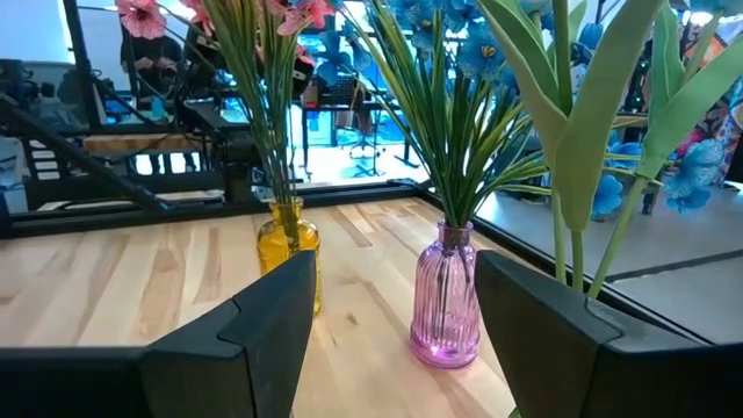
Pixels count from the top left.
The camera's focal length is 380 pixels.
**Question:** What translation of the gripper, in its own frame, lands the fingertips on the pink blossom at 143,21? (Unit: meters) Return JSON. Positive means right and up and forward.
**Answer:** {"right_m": -0.191, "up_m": 0.089, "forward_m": 0.234}

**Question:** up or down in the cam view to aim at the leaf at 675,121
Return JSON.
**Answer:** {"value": "up"}

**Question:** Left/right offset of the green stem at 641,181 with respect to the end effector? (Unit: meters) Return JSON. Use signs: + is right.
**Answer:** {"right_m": 0.131}

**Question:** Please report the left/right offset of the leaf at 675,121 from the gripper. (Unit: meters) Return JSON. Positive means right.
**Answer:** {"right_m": 0.141}

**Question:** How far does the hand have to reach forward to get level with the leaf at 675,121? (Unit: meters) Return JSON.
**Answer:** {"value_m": 0.093}

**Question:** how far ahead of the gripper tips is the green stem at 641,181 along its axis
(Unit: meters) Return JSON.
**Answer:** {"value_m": 0.092}

